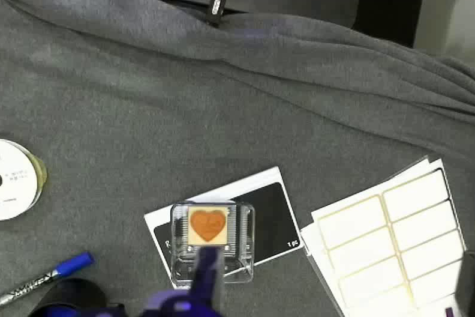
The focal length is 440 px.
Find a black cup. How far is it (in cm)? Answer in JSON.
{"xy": [75, 293], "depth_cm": 53.8}
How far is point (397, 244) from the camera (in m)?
0.670
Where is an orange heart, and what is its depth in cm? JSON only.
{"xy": [208, 221], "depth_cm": 56.4}
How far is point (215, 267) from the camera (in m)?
0.139
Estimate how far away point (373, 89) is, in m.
0.606
